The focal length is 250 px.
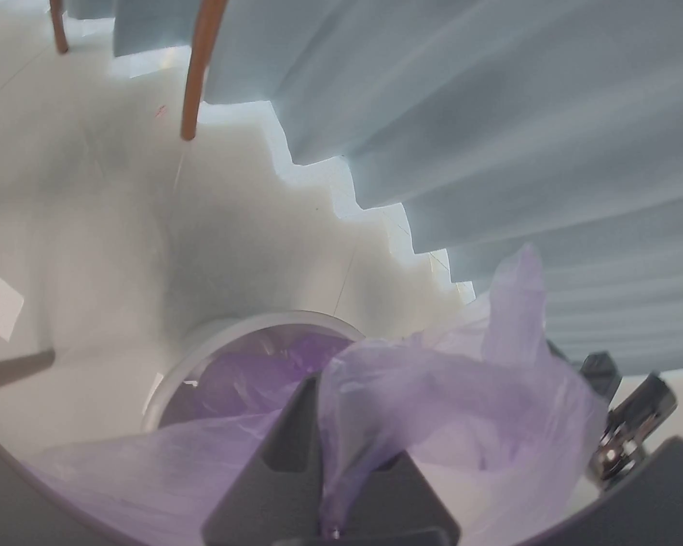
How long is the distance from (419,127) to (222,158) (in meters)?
0.342

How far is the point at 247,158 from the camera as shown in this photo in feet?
1.358

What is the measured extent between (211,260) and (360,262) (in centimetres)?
30.8

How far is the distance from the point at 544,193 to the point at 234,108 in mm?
602

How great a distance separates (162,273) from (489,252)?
72.0 centimetres

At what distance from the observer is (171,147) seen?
13.02 inches

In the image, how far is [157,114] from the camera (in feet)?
1.028

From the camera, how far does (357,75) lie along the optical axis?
0.260m

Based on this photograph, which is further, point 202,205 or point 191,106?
point 202,205

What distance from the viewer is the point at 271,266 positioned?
1.395 feet

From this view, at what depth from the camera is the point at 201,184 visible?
1.185ft

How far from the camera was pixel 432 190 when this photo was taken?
0.517m

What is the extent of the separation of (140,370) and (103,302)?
4.32 inches

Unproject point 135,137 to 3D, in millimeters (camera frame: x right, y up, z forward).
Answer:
(-339, 215, 292)

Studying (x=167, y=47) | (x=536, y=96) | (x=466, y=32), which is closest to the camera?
(x=466, y=32)

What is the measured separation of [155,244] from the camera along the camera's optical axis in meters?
0.314

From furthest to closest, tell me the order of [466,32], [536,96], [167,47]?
[167,47] → [536,96] → [466,32]

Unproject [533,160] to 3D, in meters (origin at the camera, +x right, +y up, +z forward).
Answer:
(0.340, 0.185, 0.349)

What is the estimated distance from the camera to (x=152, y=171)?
12.29 inches

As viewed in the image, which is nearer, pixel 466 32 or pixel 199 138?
pixel 466 32

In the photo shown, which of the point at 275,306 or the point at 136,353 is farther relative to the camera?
the point at 275,306

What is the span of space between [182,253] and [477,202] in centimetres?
54.4

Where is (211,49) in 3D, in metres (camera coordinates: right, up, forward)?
(-0.144, 0.247, 0.190)
